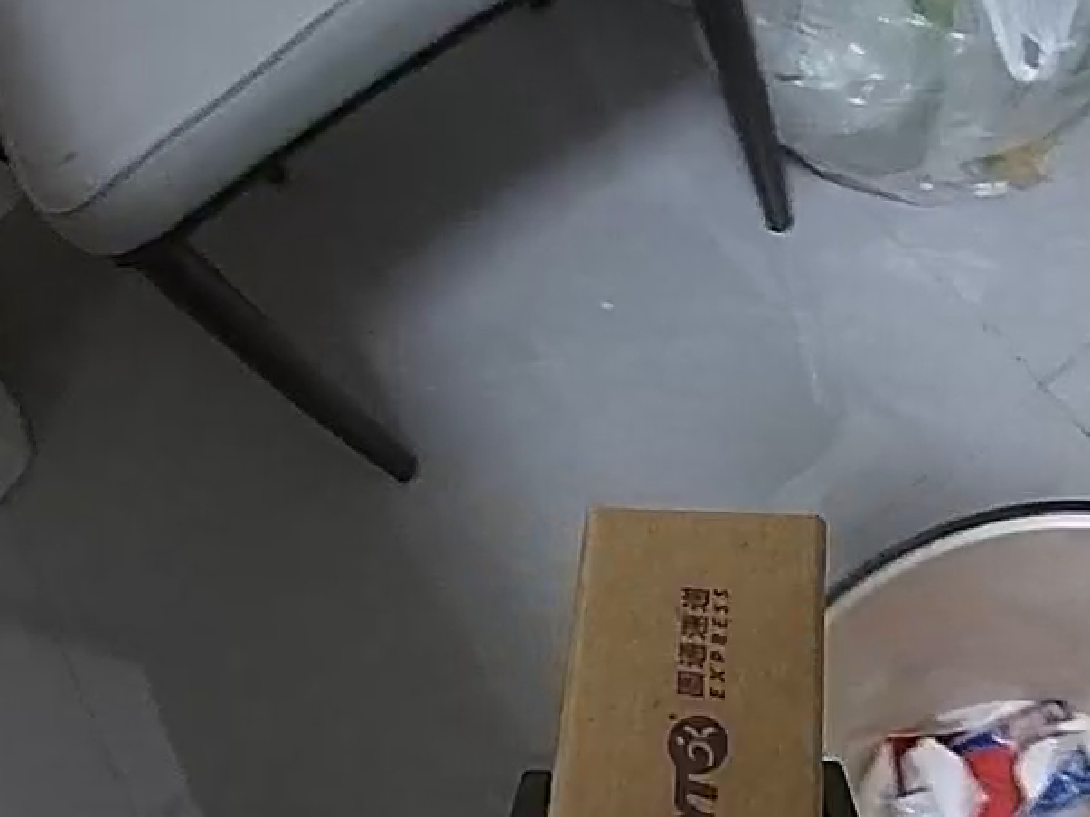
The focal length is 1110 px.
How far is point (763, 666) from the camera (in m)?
0.108
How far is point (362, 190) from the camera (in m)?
0.988
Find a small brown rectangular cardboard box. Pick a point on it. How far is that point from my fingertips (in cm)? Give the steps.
Where the fingertips would meet: pixel (671, 812), depth ≈ 13.1 cm
Small brown rectangular cardboard box: pixel (689, 754), depth ≈ 10.3 cm
Forward = object depth − fingertip depth = 10.3 − 13.1 = -2.8 cm
Right of the fingertips ≈ 0.2 cm
Down from the fingertips ≈ -1.3 cm
Distance = √(forward² + right² + down²) = √((-2.8)² + 0.2² + (-1.3)²) = 3.1 cm
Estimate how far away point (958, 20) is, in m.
0.704
